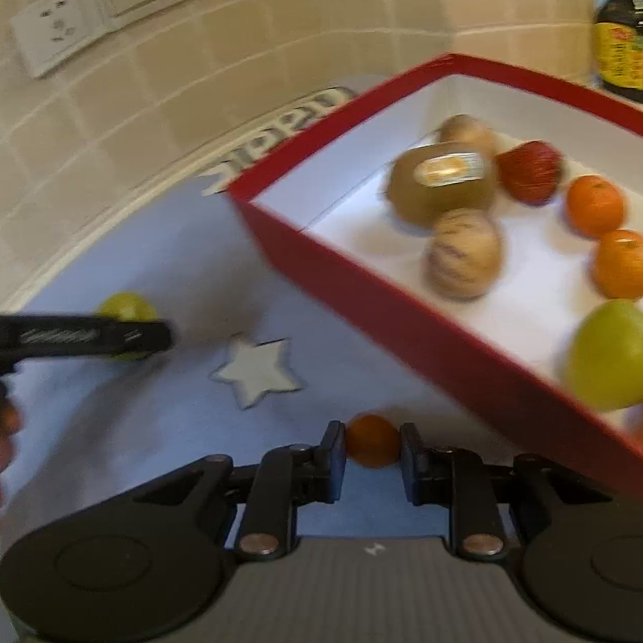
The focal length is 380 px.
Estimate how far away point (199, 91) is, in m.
0.306
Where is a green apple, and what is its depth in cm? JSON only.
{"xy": [619, 354], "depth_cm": 12.9}
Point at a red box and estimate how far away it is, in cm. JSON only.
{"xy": [371, 305], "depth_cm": 15.6}
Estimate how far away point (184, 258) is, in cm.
27.3
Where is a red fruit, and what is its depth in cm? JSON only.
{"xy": [530, 169], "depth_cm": 20.6}
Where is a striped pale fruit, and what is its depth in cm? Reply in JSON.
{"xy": [464, 254], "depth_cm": 17.0}
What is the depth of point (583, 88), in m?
0.192
